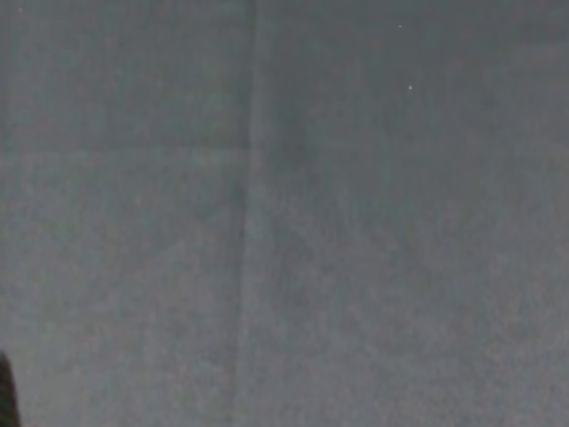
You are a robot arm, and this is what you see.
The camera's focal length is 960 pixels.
In this image, the depth of the surface at 183,338 is roughly 38.8 cm.
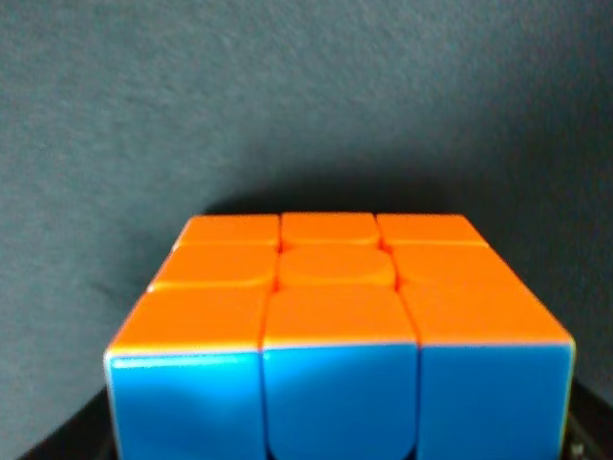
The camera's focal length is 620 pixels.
In this image, the depth of the surface at 597,272 is roughly 12.5 cm.
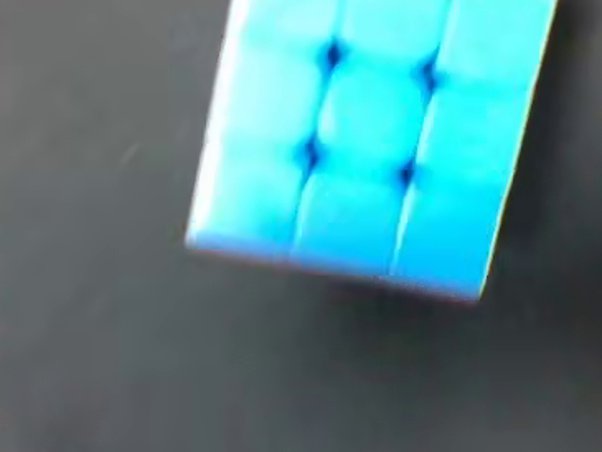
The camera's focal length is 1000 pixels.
In this image, the depth of the surface at 419,180 is roughly 20.0 cm.
